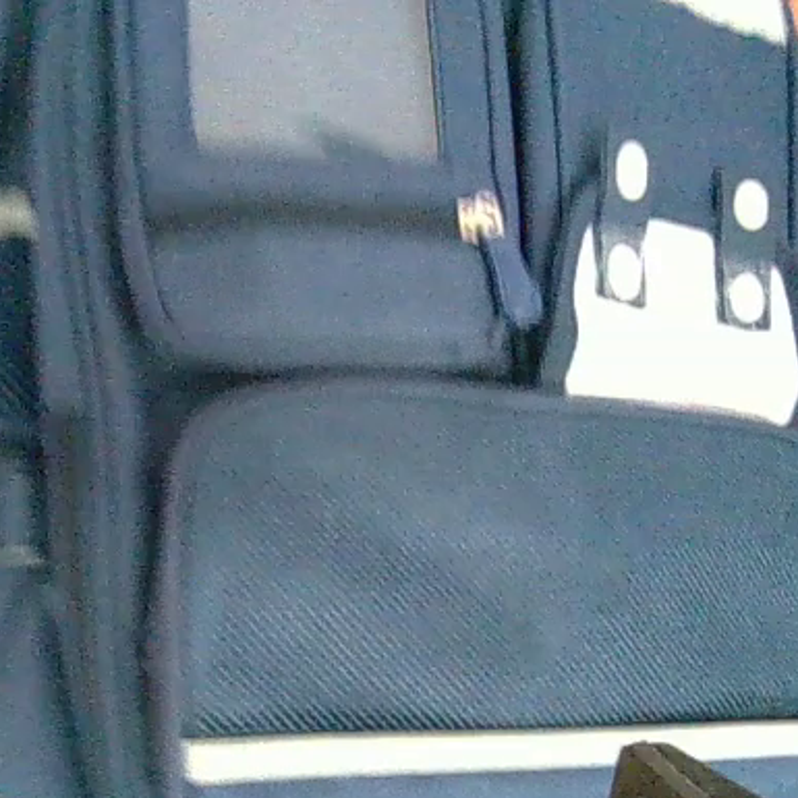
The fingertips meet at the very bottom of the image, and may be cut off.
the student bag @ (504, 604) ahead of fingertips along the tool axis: 0.121 meters
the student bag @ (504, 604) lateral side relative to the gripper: Right
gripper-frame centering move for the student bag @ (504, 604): 0.059 meters to the right, then 0.049 meters down
